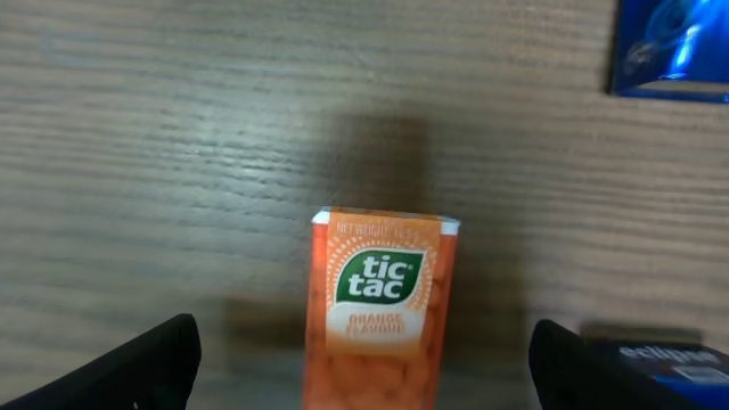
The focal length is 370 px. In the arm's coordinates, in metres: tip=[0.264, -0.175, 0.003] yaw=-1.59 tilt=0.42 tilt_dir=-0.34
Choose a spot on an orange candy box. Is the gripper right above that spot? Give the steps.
Orange candy box: at (384, 298)
Going straight down, the gripper lands at: (354, 327)
Offset right in the picture ≈ 0.005 m
Offset up in the picture ≈ 0.017 m
Picture right, in the arm's axes = (cos(yaw), sin(yaw)) = (cos(-1.59), sin(-1.59)) = (-0.019, -1.000)
Picture up, in the arm's axes = (-sin(yaw), cos(yaw)) = (1.000, -0.019)
Move = offset right * picture right + offset up * picture up = 0.005 * (-0.019, -1.000) + 0.017 * (1.000, -0.019) = (0.017, -0.005) m
Target = tip + move = (0.264, -0.175) + (0.017, -0.005) = (0.281, -0.180) m
Distance to move = sqrt(0.017^2 + (-0.005)^2) = 0.018 m
Lined up (within 0.02 m)? 0.018 < 0.02, so yes
